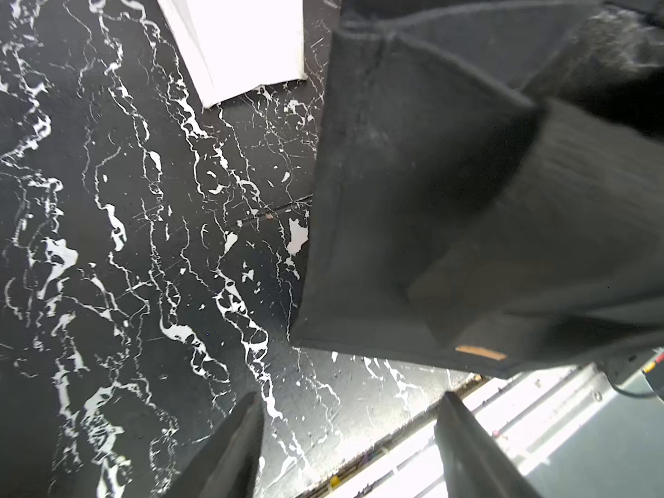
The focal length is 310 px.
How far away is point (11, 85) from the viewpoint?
0.37 metres

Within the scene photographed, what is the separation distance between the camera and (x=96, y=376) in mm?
305

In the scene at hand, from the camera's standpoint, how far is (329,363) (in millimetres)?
332

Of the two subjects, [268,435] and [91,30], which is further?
[91,30]

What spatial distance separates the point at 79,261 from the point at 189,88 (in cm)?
22.7

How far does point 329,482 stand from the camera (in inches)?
11.96

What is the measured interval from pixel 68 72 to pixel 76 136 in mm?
88

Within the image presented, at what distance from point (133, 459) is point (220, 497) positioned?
292mm

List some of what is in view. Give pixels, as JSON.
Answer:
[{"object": "bag", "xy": [423, 180]}]

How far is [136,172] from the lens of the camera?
1.189 ft

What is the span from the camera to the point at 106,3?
0.42 m

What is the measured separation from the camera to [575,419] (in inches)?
13.62

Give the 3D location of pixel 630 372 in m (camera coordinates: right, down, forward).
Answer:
(0.366, 0.141, 0.360)

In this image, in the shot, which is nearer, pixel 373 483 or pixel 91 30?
pixel 373 483

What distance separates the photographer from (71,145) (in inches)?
14.23

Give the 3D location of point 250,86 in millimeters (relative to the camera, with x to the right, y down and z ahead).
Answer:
(-103, -197, 399)

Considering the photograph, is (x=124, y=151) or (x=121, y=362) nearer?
(x=121, y=362)

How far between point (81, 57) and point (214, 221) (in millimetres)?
263
